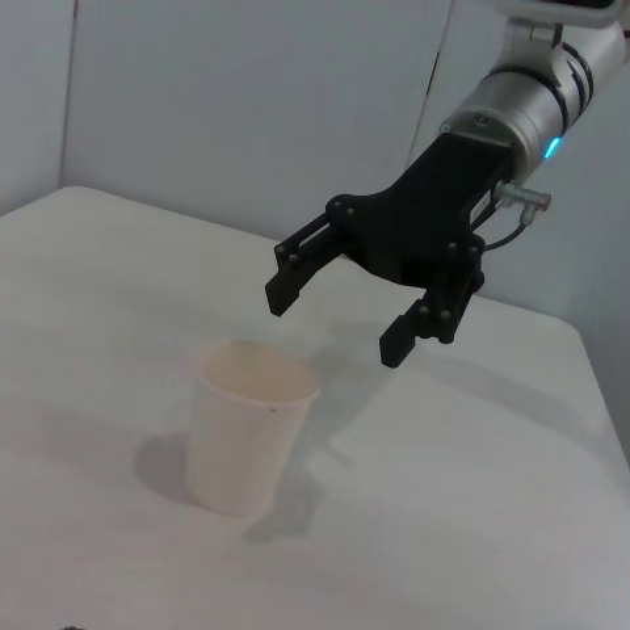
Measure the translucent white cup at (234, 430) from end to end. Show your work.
Physical span ≈ 9.8 cm
Endpoints: (203, 504), (271, 348)
Span in the image = sqrt((271 - 203)^2 + (504 - 348)^2) = 170 px
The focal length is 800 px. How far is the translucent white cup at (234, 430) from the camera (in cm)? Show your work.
Depth = focal length * physical span / span in the image = 800 * 9.8 / 170 = 46.1 cm
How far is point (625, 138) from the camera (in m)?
0.79
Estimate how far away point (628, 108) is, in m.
0.78
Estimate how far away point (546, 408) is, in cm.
67.5
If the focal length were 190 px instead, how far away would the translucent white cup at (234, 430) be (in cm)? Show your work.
Depth = focal length * physical span / span in the image = 190 * 9.8 / 170 = 11.0 cm
